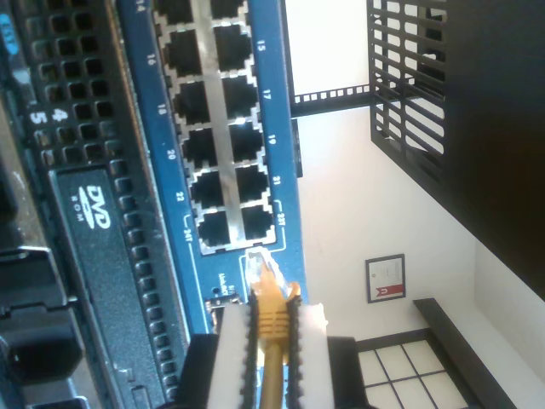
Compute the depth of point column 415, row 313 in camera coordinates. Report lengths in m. 5.065 m or so.
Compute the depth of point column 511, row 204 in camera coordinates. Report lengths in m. 0.339 m or so.
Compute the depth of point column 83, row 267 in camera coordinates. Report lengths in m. 0.157 m or so.
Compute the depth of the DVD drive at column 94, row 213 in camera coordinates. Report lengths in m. 0.151 m or so.
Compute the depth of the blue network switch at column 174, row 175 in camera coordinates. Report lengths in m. 0.162 m or so.
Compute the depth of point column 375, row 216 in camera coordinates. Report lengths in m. 4.527 m or so.
